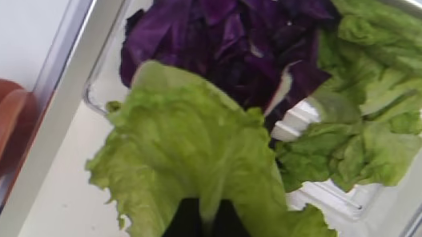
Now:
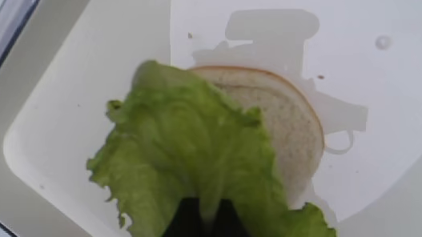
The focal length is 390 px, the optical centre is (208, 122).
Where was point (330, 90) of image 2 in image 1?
out of view
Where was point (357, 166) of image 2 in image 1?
out of view
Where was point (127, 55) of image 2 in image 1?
out of view
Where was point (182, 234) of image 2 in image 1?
on the gripper
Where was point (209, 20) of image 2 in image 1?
[100, 219]
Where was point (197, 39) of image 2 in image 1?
[95, 231]
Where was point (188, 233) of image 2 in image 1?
on the gripper
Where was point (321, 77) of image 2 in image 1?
out of view
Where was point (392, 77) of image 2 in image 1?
out of view
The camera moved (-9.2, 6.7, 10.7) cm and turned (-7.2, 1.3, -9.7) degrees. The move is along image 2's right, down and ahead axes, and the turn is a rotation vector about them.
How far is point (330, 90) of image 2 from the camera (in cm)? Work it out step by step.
Same point in image 1: out of view, so can't triangulate
Depth by eye ≈ 17.9 cm
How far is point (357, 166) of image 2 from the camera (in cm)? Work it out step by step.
Same point in image 1: out of view, so can't triangulate
Depth by eye ≈ 18.6 cm
